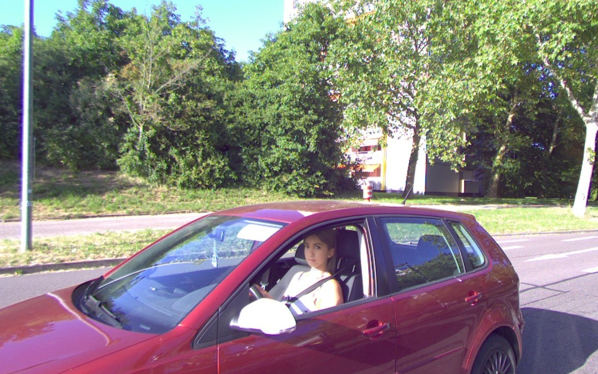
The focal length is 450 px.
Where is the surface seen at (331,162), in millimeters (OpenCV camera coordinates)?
(1767, -1263, 23909)

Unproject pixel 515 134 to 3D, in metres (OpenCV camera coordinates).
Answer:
(19.16, -4.46, 38.42)

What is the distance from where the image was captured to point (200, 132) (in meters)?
20.9

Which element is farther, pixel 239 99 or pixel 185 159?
pixel 239 99

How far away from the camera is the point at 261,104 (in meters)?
23.3

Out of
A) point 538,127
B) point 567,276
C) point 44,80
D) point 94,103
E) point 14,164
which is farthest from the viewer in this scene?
point 538,127

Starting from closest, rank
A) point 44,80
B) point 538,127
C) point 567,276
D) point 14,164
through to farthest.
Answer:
point 567,276
point 14,164
point 44,80
point 538,127

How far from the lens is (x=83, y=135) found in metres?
19.9

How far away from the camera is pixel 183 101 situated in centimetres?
2023

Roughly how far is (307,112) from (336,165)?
3.26 meters

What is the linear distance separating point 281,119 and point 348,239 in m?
19.0

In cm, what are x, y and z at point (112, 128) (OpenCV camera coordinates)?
(-803, -243, 1993)

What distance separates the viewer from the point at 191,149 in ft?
68.7

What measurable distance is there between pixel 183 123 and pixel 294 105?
6.66 metres

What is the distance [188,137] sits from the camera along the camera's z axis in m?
21.2

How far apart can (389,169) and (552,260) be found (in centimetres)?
3790

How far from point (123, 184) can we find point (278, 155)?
7222 mm

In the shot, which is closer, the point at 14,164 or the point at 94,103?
the point at 14,164

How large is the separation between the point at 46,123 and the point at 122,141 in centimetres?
306

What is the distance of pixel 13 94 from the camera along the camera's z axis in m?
19.7

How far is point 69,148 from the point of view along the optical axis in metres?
19.2

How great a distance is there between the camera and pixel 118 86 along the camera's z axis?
2111 centimetres

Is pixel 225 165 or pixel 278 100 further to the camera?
pixel 278 100
